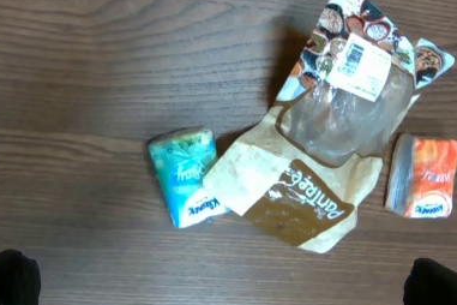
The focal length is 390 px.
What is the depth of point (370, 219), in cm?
37.9
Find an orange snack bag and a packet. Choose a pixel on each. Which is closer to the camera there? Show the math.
Orange snack bag: pixel (424, 167), depth ≈ 34.9 cm
Packet: pixel (184, 151), depth ≈ 30.9 cm
Depths: 30.9 < 34.9
Closer to the camera: packet
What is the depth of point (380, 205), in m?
0.380
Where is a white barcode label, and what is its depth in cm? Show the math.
Pixel: (362, 64)
Edges: (351, 91), (372, 44)
Size in pixels = √((372 − 351)² + (91 − 44)²) = 51 px
True size ≈ 3.8 cm
Depth = focal length × true size ÷ size in pixels = 390 × 3.8 ÷ 51 = 29.1 cm
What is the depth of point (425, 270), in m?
0.089
